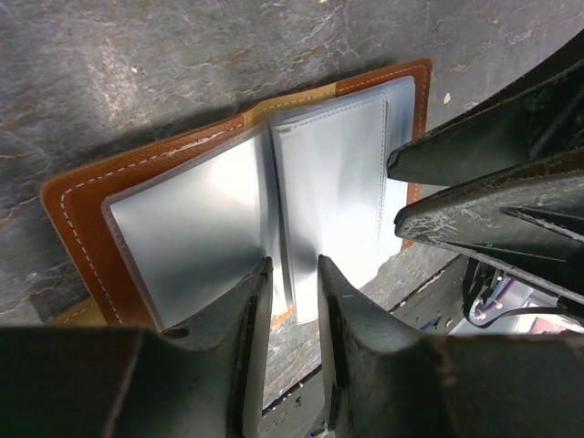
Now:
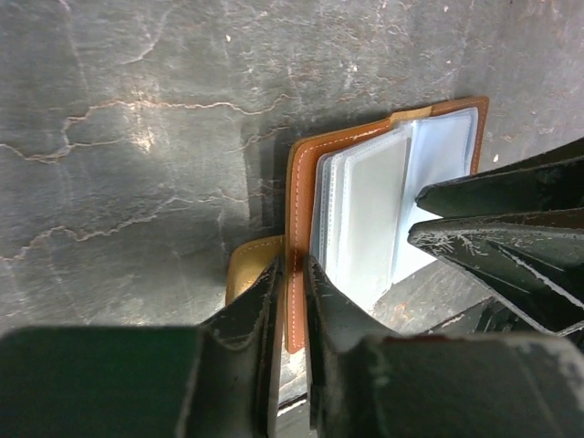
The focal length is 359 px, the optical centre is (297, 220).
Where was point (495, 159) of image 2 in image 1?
[447, 99]
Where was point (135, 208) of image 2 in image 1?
out of view
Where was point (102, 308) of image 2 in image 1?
out of view
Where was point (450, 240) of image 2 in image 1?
moved
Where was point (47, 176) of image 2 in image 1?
out of view
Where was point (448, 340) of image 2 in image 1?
on the gripper
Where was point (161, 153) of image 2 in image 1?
out of view
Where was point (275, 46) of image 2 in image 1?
out of view
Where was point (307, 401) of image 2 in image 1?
on the gripper
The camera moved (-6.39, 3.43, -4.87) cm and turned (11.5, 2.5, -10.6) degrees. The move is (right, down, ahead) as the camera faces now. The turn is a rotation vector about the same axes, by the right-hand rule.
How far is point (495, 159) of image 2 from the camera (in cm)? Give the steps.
Same point in image 1: (447, 99)
Lens distortion: small
With the camera's turn undone = (447, 99) rotated by (-11.5, -2.5, 10.6) degrees = (436, 202)
Disparity in x = 436 - 495 = -59 px
Pixels from centre = 436 - 297 = 139 px
Depth = (focal length * move right - pixels from centre * move ahead) / disparity = (359 * (-6.39) - 139 * (-4.87)) / (-59) = (-2294.01 - (-676.93)) / (-59) = -1617.08 / (-59) = 27.4 cm
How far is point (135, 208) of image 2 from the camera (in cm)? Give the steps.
Same point in image 1: out of view, so can't triangulate
Depth by eye ≈ 11.0 cm
